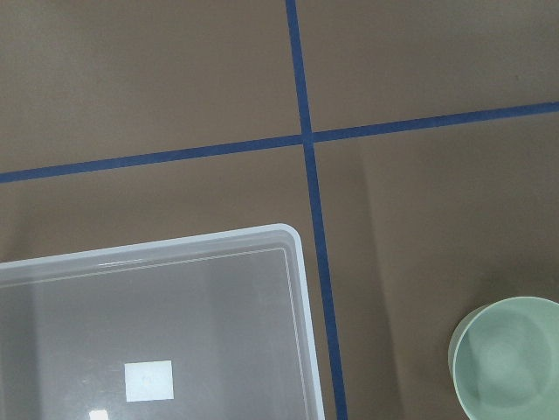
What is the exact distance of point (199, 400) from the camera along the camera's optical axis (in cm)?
37.2

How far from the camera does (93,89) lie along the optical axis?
40.6cm

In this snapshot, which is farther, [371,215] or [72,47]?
[72,47]

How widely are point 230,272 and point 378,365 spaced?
0.160m

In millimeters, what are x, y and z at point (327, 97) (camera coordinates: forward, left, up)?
(394, -46, 111)

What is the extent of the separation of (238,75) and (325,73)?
0.278 ft

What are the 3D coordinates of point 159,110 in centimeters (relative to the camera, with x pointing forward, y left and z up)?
(40.1, 11.9, 10.0)

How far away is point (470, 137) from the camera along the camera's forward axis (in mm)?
383

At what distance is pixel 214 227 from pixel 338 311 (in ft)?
0.459

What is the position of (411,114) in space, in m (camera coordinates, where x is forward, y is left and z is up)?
(0.388, -0.126, 0.094)

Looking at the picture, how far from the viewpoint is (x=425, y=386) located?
365 mm

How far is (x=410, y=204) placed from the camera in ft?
1.249

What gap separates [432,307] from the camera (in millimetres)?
371

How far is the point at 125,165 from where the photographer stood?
0.397 m

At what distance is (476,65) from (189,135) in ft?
0.933

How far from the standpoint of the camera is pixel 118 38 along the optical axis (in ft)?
1.344

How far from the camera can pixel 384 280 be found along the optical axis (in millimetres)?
375

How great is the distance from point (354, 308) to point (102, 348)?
0.237m

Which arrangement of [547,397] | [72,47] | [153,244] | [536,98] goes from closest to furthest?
[153,244], [547,397], [536,98], [72,47]

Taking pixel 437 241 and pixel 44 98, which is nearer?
pixel 437 241

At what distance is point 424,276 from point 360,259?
0.199ft

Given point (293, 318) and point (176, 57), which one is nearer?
point (293, 318)

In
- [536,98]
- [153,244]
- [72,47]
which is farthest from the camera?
[72,47]
